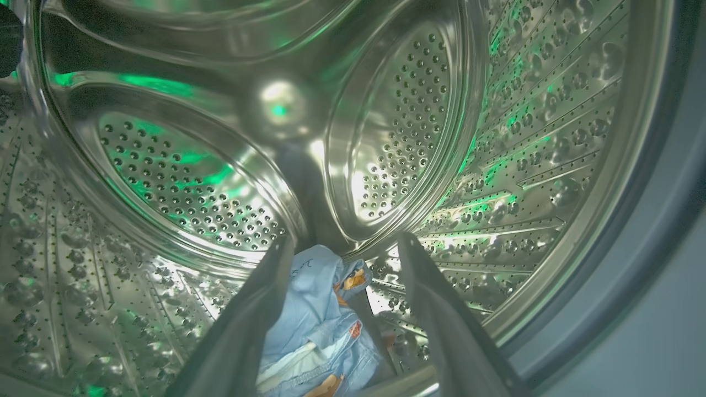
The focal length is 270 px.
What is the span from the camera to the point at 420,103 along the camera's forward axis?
1.269 ft

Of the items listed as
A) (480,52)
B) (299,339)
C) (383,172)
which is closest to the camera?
(299,339)

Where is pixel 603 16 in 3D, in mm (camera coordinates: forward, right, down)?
(199, 196, -154)

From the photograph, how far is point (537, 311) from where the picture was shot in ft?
0.46

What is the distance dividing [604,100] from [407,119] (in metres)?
0.23

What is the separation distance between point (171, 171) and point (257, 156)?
0.362 ft

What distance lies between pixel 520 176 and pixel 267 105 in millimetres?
309

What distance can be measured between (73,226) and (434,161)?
0.46 meters

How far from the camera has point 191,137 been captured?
33.8 centimetres

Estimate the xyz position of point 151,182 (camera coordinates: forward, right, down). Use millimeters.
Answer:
(341, -259, -37)

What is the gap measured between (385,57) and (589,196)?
1.012 feet

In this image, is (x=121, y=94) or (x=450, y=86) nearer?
(x=121, y=94)

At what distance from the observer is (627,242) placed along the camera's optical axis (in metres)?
0.11

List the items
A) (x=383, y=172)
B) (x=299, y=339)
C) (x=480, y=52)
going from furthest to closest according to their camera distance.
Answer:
(x=383, y=172), (x=480, y=52), (x=299, y=339)

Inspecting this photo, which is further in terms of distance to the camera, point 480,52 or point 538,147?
point 480,52

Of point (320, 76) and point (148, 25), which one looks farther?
point (320, 76)

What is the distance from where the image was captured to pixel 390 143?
41.0cm

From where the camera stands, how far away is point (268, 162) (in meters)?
0.37

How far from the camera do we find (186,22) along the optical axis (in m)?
0.26

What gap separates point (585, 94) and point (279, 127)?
1.056 ft

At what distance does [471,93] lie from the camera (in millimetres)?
365

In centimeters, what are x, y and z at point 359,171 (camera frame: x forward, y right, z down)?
(41.8, 0.8, -6.2)

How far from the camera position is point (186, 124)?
1.084ft
